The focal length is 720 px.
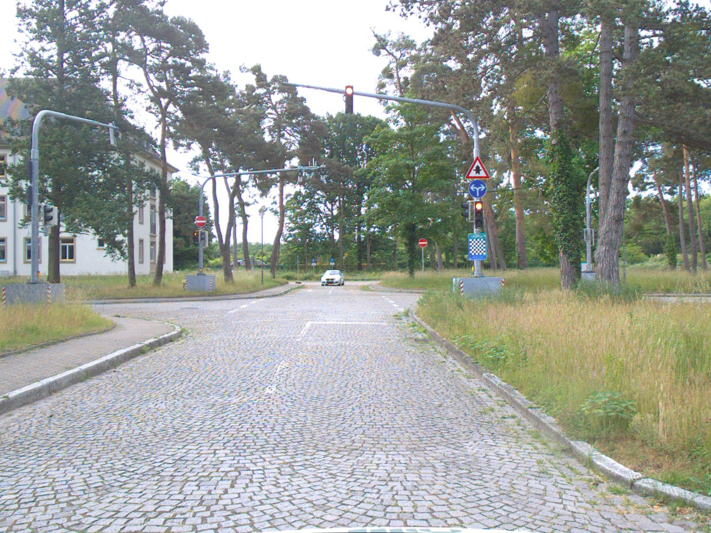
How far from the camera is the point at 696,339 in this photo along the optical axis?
868 cm

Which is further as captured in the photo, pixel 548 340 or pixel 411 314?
pixel 411 314

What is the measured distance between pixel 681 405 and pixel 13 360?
1004cm

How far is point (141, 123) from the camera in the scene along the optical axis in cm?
4137

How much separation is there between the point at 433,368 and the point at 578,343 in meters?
3.15

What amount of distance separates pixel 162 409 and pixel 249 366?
3.19m

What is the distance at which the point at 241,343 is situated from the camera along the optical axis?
14691 millimetres

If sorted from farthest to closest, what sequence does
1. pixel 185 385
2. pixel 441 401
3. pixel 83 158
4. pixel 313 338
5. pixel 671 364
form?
pixel 83 158
pixel 313 338
pixel 185 385
pixel 441 401
pixel 671 364

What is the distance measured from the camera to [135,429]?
23.2 ft

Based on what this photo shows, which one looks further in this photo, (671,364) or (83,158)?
(83,158)

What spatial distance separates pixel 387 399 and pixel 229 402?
6.06ft

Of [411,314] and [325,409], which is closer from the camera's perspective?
[325,409]

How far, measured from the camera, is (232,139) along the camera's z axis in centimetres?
4550

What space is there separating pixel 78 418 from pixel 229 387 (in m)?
2.04

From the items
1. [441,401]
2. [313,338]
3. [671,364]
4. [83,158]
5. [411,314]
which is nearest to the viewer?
[671,364]

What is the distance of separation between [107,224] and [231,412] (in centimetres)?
2932

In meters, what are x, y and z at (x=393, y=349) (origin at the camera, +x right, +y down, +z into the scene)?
(0.72, 1.52, 13.80)

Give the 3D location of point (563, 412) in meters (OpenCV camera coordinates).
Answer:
(2.11, 1.41, 7.25)

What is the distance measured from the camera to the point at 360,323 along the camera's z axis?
19693 mm

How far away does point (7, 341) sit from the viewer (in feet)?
42.7

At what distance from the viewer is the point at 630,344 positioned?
27.8 ft

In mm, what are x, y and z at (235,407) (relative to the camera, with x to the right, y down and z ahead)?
(-1336, 1488, 8004)

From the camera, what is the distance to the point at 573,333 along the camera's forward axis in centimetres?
822
